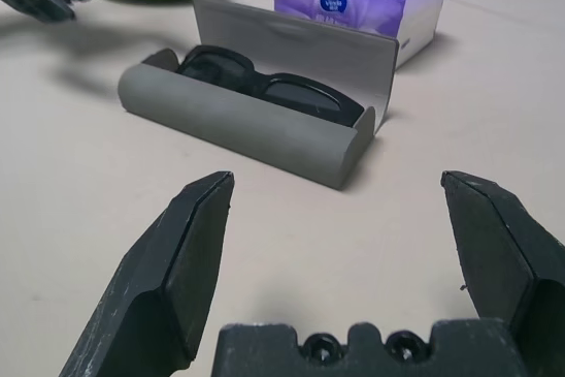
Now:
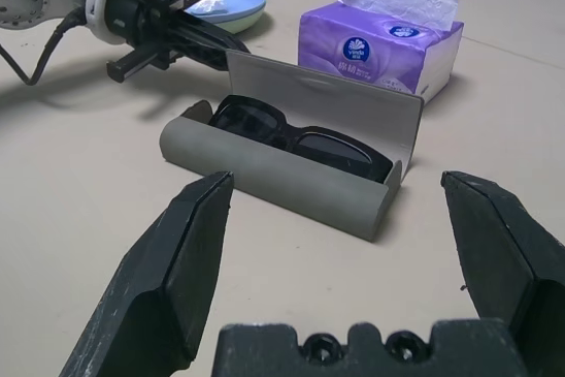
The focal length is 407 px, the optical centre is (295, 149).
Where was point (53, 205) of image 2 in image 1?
out of view
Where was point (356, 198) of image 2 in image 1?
[322, 143]
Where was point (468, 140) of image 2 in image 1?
[449, 95]
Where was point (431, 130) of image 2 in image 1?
[411, 85]
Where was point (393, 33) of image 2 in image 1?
out of view
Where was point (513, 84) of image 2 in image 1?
[500, 43]
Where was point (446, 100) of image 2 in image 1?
[429, 57]
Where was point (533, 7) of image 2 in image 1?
out of view
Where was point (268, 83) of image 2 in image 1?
[238, 32]
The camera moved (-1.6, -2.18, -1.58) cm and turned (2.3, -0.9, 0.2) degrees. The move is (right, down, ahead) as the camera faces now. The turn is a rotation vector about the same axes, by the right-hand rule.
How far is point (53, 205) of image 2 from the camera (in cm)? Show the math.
In image 1: out of view, so can't triangulate
Estimated depth ≈ 23.8 cm
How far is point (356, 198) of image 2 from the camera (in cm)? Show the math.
In image 1: (322, 143)
Lens distortion: small
Corrected for the turn = (322, 143) rotated by (-2.3, 0.9, -0.2) degrees = (328, 159)
Shift in y = 159 − 198 = -39 px
Pixels from centre = 159 − 149 = 10 px
Depth = (focal length × move down − pixels from centre × move ahead) / shift = (407 × (-2.18) − 10 × (-1.58)) / (-39) = (-887.26 − (-15.8)) / (-39) = -871.46 / (-39) = 22.3 cm
